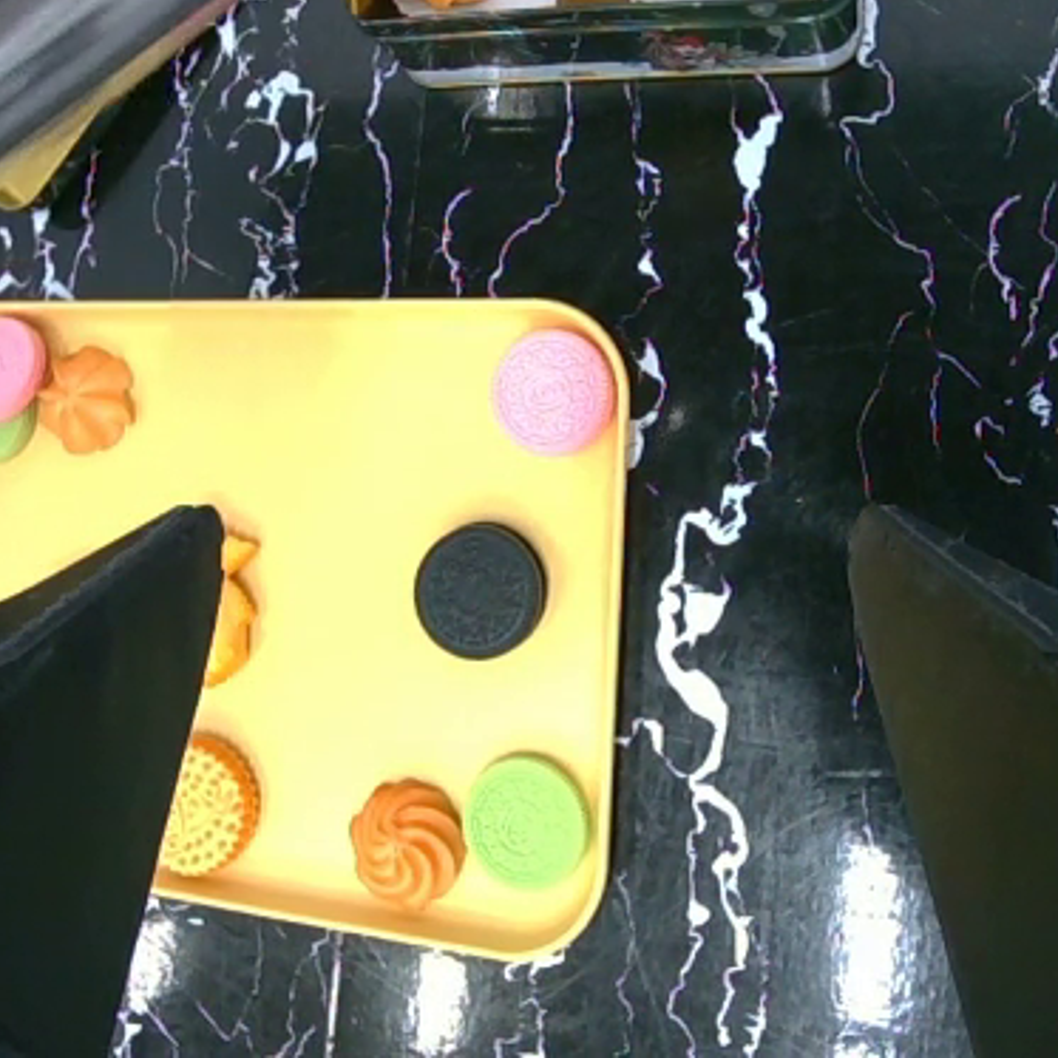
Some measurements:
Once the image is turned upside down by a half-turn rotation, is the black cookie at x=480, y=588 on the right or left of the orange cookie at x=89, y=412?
Left.

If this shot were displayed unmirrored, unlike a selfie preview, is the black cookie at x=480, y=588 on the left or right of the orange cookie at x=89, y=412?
Right.

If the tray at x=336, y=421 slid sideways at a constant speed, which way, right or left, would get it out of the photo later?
Right.

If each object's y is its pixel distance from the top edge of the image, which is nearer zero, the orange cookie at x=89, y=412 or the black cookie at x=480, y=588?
The orange cookie.

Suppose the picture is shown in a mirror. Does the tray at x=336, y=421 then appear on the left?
No.

